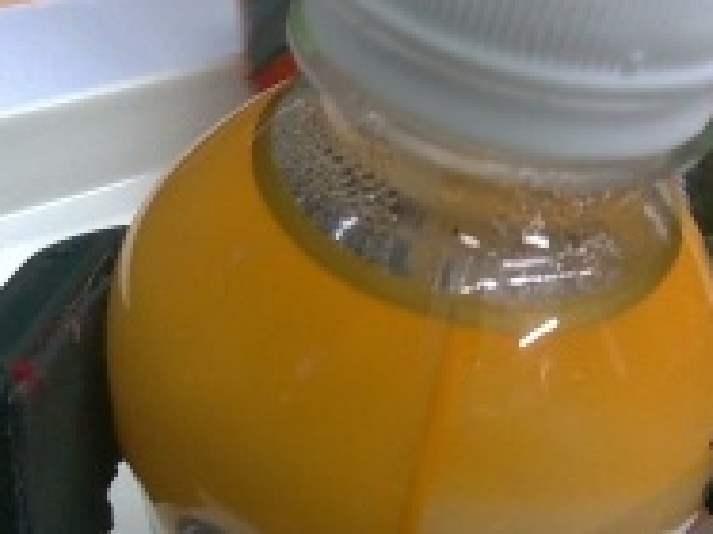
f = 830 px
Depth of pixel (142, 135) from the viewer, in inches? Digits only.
10
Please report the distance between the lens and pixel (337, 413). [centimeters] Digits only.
7
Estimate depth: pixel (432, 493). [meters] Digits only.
0.07
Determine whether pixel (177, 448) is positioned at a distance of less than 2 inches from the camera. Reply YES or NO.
NO
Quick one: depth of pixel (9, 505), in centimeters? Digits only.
7
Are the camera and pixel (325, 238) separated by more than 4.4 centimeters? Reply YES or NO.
YES
